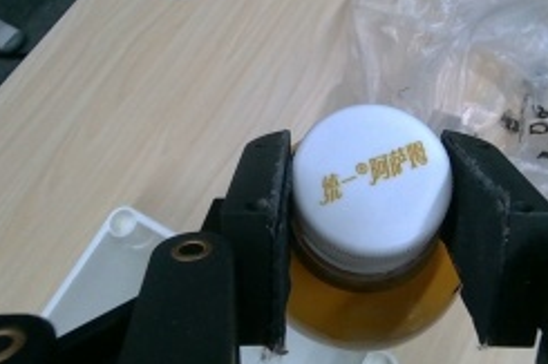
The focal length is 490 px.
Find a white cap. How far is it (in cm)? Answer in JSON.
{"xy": [372, 161], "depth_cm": 9.1}
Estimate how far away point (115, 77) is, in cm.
43.8
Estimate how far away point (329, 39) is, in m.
0.43
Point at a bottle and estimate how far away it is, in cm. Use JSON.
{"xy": [374, 280], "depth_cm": 9.3}
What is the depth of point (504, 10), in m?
0.41
